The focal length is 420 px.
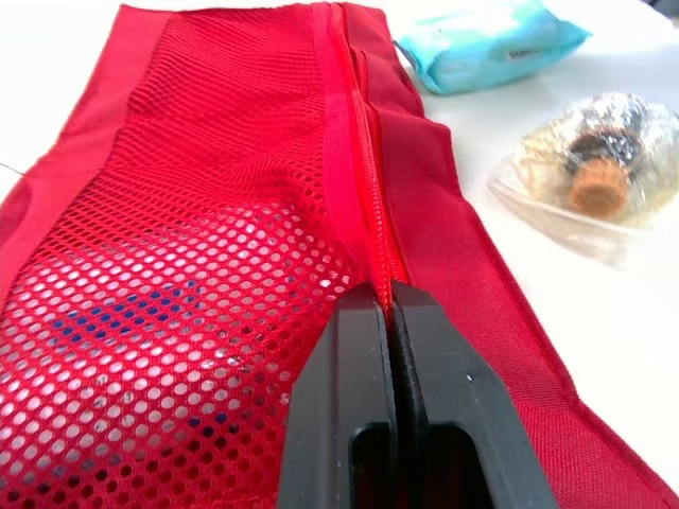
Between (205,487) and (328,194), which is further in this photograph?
(328,194)

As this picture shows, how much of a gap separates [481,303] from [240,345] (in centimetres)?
7.2

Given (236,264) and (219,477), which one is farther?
(236,264)

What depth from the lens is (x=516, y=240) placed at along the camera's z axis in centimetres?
15.4

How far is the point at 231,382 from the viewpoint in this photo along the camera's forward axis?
0.098m

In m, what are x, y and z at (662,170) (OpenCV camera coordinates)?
(0.126, -0.036, 0.166)

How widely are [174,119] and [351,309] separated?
0.456 feet

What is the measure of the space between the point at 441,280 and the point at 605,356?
0.164 ft

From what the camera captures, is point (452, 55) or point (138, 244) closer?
point (138, 244)

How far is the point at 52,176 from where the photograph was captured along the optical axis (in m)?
0.156

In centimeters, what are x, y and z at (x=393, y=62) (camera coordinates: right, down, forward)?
(2.5, -10.3, 21.8)

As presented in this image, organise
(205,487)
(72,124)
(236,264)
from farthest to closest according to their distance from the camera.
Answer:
(72,124)
(236,264)
(205,487)

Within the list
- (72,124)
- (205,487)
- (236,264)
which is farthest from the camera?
(72,124)

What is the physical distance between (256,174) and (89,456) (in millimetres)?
94

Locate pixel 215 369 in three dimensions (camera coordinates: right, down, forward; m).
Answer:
(-0.030, 0.026, 0.099)

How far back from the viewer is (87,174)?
15.4 centimetres

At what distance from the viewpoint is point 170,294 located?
0.115 meters

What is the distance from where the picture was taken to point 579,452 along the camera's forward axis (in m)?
0.098

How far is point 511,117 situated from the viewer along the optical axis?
0.212m

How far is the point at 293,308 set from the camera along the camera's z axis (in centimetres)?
10.9

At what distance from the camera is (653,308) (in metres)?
0.134

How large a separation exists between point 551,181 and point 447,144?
0.045 meters

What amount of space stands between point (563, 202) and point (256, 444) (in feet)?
0.475
